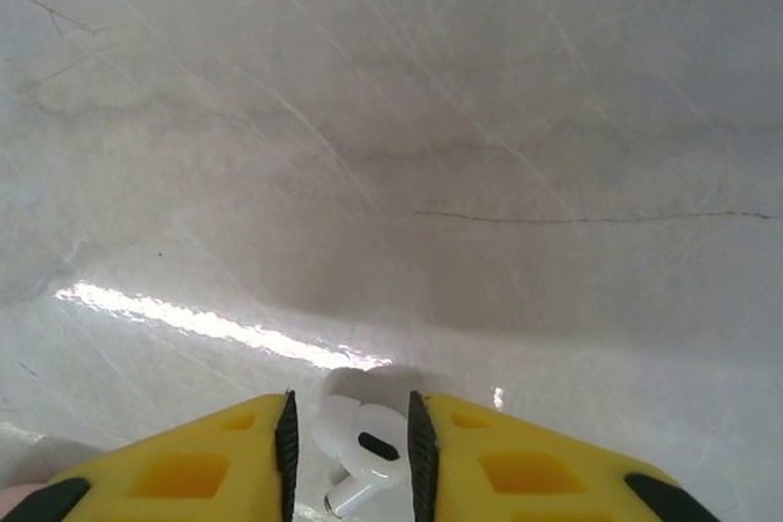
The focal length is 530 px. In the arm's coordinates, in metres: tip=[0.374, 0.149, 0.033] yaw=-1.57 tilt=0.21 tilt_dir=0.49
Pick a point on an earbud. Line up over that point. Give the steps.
Earbud: pixel (360, 434)
Where the gripper would land: (361, 357)
Gap right in the picture ≈ 0.001 m
Gap up in the picture ≈ -0.015 m
Picture right, in the arm's axes = (cos(yaw), sin(yaw)) = (cos(-1.57), sin(-1.57)) = (0.001, -1.000)
Picture up, in the arm's axes = (-sin(yaw), cos(yaw)) = (1.000, 0.001)
Move = gap right × picture right + gap up × picture up = 0.001 × (0.001, -1.000) + (-0.015) × (1.000, 0.001) = (-0.015, -0.001) m
Target = tip + move = (0.374, 0.149) + (-0.015, -0.001) = (0.359, 0.148) m
Distance to move = √((-0.015)² + (-0.001)²) = 0.015 m
Lined up before the move (within 0.02 m)? 0.015 < 0.02, so yes
